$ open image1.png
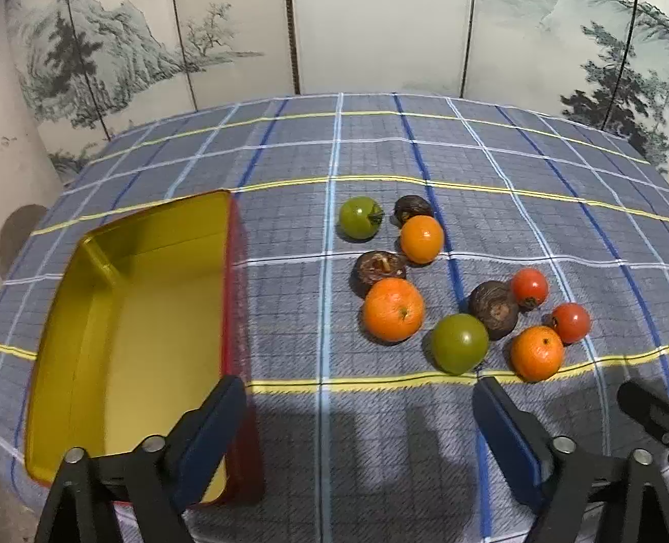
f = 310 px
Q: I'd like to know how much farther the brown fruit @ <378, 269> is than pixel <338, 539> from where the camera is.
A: 9.4 centimeters.
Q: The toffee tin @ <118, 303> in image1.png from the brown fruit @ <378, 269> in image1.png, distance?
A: 23.7 centimeters.
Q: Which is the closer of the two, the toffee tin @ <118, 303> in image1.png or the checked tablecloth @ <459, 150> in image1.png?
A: The toffee tin.
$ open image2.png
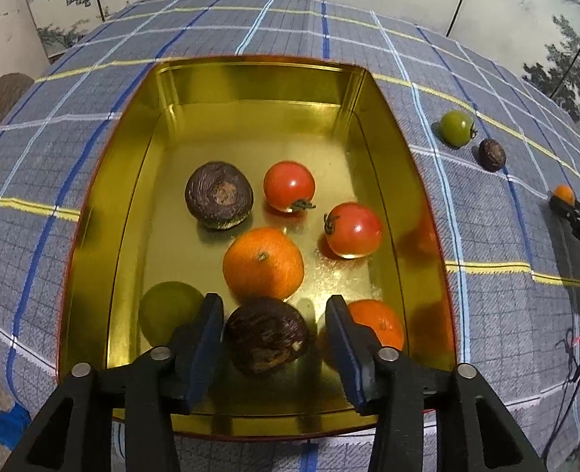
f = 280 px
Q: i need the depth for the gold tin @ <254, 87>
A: 20.6 centimeters.
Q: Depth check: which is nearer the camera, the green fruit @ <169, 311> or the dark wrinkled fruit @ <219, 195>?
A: The green fruit.
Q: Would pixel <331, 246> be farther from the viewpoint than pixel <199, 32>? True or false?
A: False.
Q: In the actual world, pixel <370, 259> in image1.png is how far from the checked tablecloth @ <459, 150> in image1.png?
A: 25.8 centimeters.
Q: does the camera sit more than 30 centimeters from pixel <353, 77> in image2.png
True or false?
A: False.
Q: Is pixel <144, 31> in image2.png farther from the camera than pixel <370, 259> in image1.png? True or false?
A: True.
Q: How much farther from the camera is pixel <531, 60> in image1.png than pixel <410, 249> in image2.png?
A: 47.5 centimeters.
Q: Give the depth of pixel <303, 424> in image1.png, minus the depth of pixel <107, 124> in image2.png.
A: -2.7 centimeters.
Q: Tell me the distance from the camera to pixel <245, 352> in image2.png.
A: 10.6 centimeters.
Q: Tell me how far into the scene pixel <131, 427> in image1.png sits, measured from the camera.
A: 16.8 centimeters.
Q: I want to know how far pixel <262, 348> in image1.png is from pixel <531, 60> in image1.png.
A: 100.3 centimeters.
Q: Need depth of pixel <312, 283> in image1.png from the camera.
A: 24.0 centimeters.
